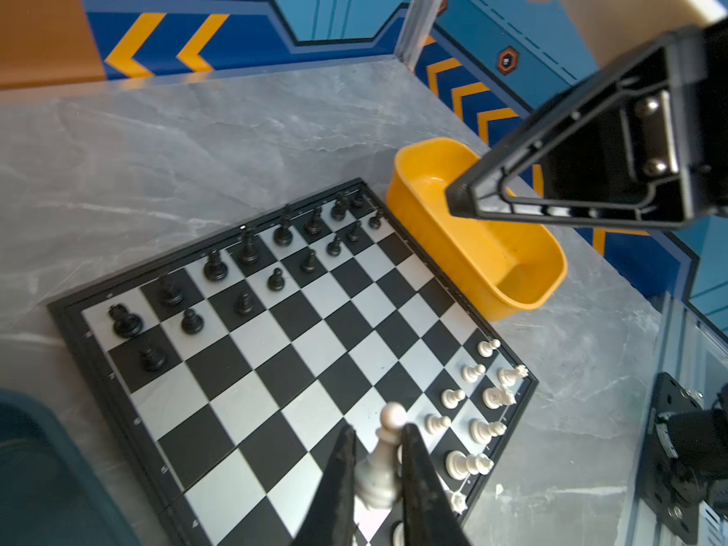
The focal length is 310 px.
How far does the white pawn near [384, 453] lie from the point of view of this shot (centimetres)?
It's 8.8 centimetres away.
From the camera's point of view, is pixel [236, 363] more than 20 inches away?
no
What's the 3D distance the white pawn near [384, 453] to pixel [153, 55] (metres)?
The distance is about 0.540 metres.
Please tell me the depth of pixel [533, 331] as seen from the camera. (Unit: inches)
It's 15.7 inches away.
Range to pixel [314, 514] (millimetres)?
65 millimetres, roughly.
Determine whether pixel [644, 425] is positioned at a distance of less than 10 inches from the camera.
no
